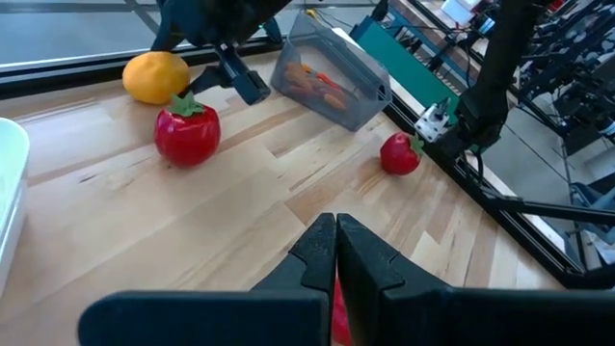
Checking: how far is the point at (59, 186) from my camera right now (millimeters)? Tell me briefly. Somewhere near 266 millimetres.
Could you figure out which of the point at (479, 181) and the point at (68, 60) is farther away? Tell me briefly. Farther: the point at (479, 181)
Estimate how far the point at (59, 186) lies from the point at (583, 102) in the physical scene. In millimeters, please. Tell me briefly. Around 1859 millimetres.
